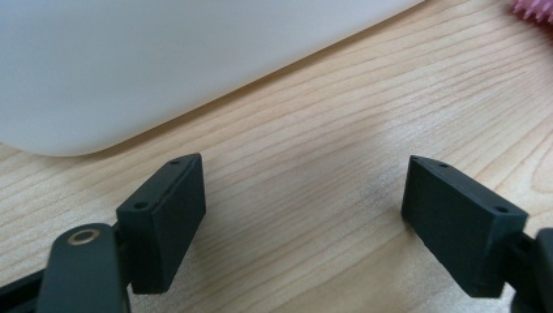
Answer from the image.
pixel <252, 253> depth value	10 centimetres
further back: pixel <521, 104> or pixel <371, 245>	pixel <521, 104>
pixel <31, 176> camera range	11 centimetres
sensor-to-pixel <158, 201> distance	6 centimetres
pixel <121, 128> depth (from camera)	10 centimetres
